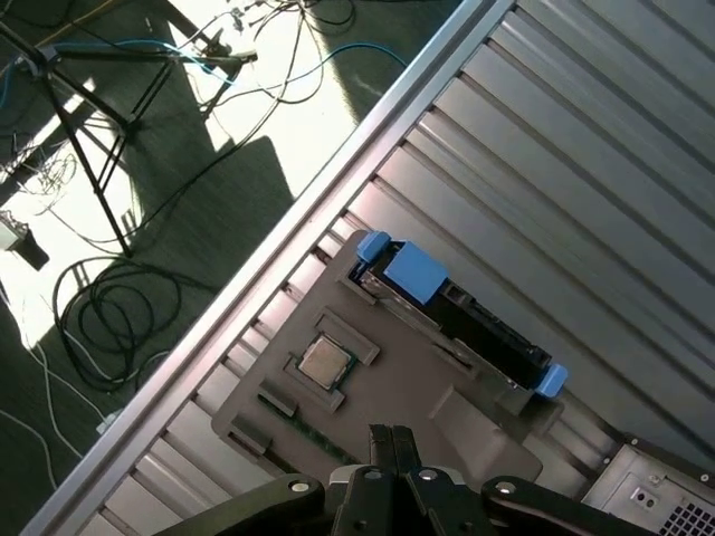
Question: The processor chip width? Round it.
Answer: Roughly 0.03 m

